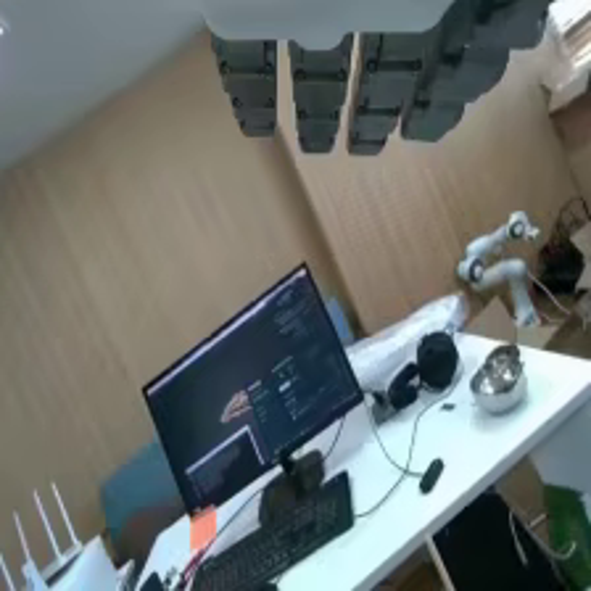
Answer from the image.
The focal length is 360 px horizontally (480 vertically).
- Is this statement false or true: the monitor is smaller than the shiny bowl at x=502, y=383 in real life?
- False.
- Would the gripper need to open wider for the monitor than for the shiny bowl at x=502, y=383?
- Yes.
